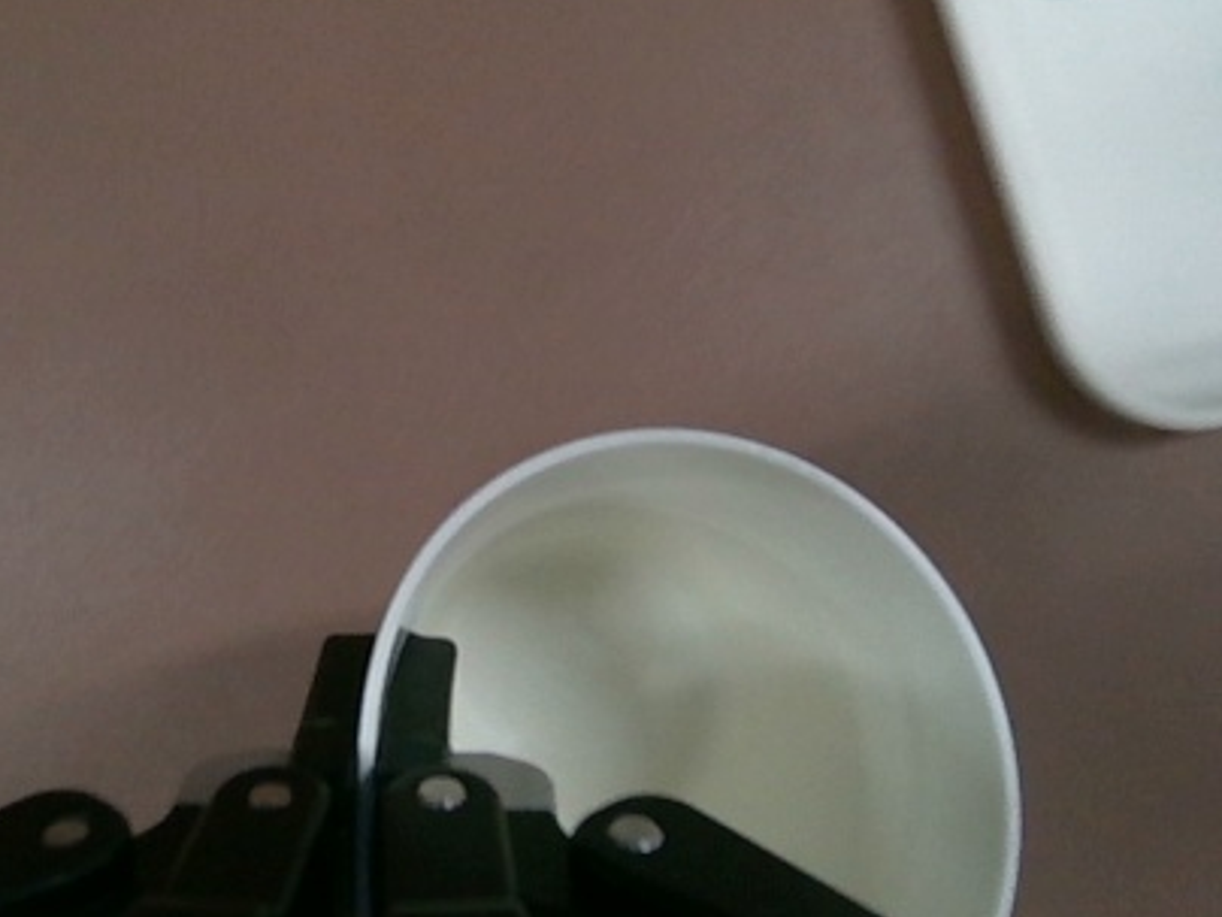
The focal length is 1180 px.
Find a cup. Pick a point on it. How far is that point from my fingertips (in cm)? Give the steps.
Where the fingertips would meet: at (383, 750), depth ≈ 16.4 cm
Cup: at (679, 612), depth ≈ 19.2 cm
Ahead = object depth − fingertip depth = 19.2 − 16.4 = 2.8 cm
Right of the fingertips ≈ 4.7 cm
Down from the fingertips ≈ -1.2 cm
Straight-line distance = √(ahead² + right² + down²) = √(2.8² + 4.7² + (-1.2)²) = 5.6 cm
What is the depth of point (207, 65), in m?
0.302
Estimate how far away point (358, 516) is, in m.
0.285
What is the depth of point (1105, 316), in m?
0.291
